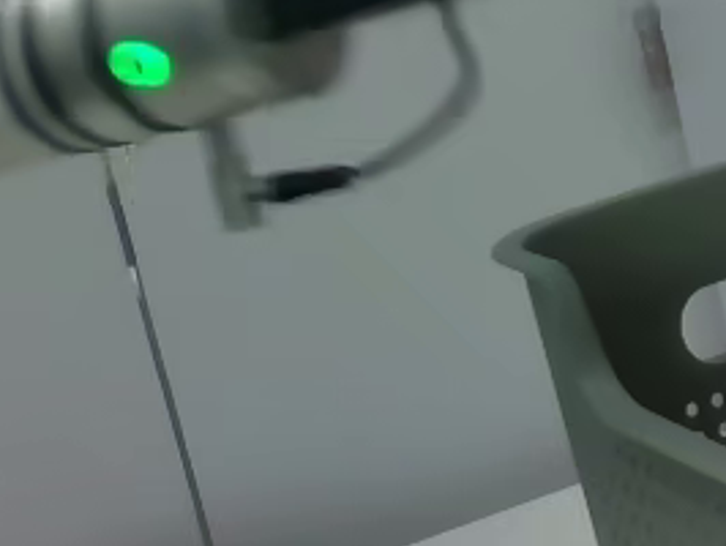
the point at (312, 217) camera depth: 86.9 cm.
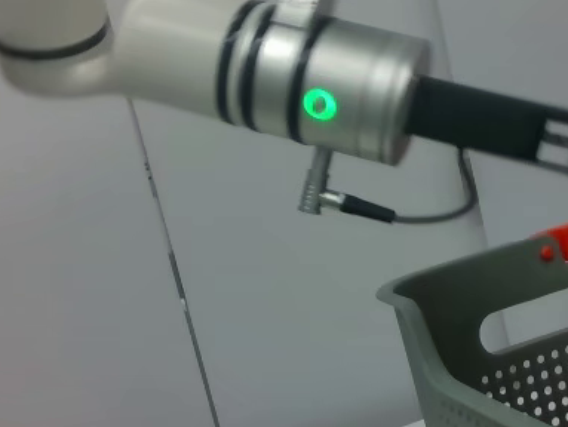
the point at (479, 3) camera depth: 79.0 cm.
